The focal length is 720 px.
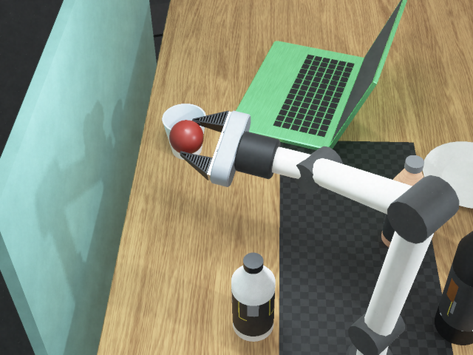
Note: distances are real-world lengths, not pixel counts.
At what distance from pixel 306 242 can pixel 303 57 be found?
0.54 meters

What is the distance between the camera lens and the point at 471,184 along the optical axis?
1377 millimetres

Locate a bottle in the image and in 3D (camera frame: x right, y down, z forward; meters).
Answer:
(253,299), at (0.025, 0.181, 1.065)

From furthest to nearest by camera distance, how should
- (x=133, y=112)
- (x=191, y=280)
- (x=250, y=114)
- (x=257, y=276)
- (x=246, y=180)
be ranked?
(x=133, y=112) > (x=250, y=114) > (x=246, y=180) > (x=191, y=280) > (x=257, y=276)

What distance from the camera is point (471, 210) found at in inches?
52.61

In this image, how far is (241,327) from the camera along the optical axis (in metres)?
1.13

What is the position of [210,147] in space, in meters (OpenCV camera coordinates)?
(-0.054, -0.061, 1.468)

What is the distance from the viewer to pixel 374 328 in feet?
3.25

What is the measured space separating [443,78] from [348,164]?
1.205 feet

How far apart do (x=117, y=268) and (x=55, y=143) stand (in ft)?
0.88

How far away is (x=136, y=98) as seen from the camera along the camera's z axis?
5.800 feet

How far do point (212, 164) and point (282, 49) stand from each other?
24.70 inches

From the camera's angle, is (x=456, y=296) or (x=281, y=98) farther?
(x=281, y=98)

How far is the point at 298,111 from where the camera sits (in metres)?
1.52

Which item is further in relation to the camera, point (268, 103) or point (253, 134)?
point (268, 103)

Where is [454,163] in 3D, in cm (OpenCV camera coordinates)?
(43.2, -2.9, 141.9)

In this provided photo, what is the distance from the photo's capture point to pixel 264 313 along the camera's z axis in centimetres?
109.8

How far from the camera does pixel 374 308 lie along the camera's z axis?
0.96 meters
